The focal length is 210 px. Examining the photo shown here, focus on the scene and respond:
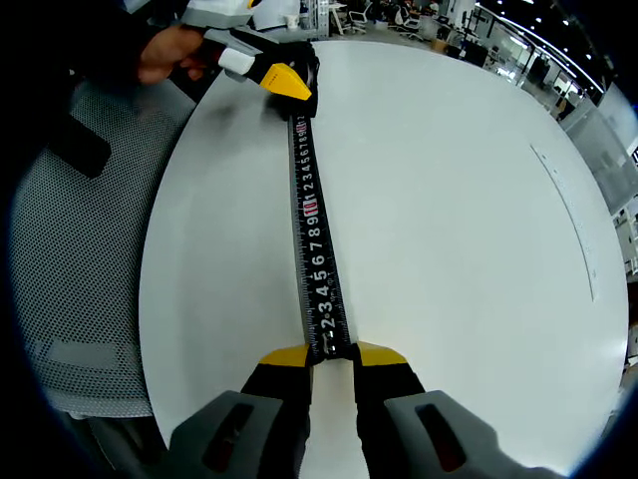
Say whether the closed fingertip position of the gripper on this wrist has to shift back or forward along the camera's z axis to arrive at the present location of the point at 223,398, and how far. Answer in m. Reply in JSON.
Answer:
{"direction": "back", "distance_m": 0.073}

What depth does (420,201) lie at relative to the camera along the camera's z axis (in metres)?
0.166

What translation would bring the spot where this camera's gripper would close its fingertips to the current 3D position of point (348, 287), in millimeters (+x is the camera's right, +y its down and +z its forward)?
(11, -33, 16)

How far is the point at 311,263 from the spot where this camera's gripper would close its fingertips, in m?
0.052

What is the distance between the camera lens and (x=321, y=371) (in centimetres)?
12.0

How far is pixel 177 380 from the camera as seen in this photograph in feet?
0.369

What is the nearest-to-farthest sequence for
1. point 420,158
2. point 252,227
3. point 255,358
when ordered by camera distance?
1. point 255,358
2. point 252,227
3. point 420,158

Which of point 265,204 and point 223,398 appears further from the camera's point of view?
point 265,204

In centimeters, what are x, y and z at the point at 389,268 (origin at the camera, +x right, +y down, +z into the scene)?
(4.5, 1.7, 14.5)

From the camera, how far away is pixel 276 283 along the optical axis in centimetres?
14.3

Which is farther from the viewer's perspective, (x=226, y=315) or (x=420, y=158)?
(x=420, y=158)

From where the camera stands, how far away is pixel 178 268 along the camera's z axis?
0.147 meters

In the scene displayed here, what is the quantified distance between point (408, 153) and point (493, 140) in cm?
17.8

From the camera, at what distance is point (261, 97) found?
235 millimetres

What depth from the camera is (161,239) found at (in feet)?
0.519

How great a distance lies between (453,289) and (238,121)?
29.0 cm

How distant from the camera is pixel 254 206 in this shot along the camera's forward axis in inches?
6.55

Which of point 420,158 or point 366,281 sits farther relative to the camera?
point 420,158

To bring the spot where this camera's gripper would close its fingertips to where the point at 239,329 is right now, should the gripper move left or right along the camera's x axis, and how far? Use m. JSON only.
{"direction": "left", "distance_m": 0.064}

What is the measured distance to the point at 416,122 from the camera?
0.208 m

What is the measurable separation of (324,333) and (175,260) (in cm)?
13.9

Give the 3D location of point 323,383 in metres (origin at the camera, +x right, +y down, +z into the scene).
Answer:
(-0.002, 0.090, 0.117)

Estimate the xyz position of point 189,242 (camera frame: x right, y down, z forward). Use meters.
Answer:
(-0.118, -0.002, 0.156)

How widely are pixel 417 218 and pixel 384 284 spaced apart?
0.063m

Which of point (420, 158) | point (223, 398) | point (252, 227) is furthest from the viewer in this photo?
point (420, 158)

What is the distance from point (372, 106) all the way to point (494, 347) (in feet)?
0.950
